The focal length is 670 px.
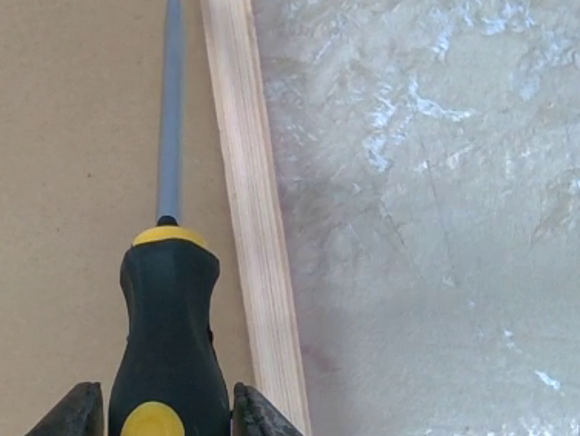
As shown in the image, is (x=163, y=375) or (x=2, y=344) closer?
(x=163, y=375)

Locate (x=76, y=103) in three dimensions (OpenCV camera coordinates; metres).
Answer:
(-0.074, -0.040, 0.228)

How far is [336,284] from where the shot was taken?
22.5 centimetres

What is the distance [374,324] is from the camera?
225mm

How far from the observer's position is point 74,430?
0.102 metres

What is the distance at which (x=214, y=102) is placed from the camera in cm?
22.6

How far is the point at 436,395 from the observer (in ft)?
0.736

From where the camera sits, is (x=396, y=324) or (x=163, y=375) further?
(x=396, y=324)

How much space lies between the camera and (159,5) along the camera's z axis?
227 mm

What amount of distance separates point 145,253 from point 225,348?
0.105m

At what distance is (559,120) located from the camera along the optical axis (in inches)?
8.78

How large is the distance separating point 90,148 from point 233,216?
0.181 ft

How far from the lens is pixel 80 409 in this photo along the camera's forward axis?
113mm

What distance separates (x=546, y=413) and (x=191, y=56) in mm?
163

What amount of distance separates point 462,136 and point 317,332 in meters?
0.077

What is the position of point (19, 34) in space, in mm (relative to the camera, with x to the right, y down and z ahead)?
(-95, -64, 229)

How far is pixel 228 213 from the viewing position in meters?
0.226

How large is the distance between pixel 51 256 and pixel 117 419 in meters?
0.128

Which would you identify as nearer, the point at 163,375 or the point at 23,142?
the point at 163,375

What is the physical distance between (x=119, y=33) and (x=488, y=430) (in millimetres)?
180

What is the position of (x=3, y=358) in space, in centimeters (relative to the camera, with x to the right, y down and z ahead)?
(-10.1, 4.9, 22.2)
